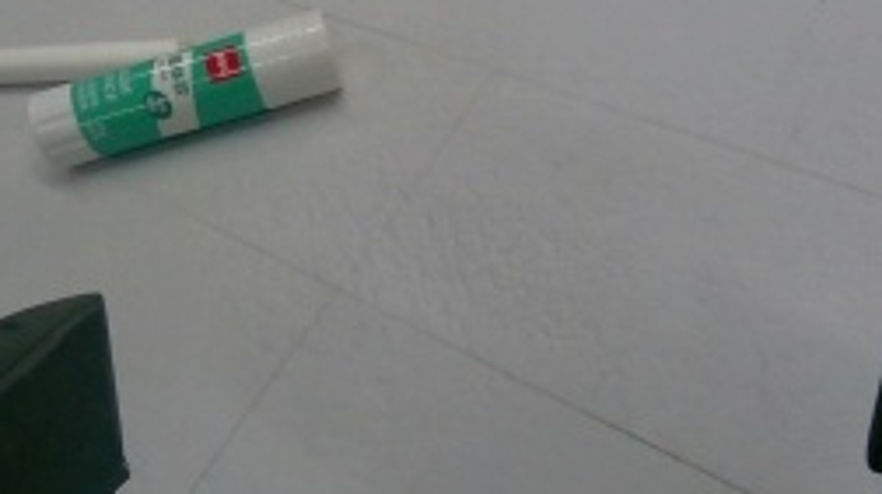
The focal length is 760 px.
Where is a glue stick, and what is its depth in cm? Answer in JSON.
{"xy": [246, 71], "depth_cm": 23.3}
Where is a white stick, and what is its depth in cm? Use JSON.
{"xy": [40, 64], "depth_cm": 27.0}
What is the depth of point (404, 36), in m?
0.26
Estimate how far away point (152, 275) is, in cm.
22.5
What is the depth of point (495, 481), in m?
0.18
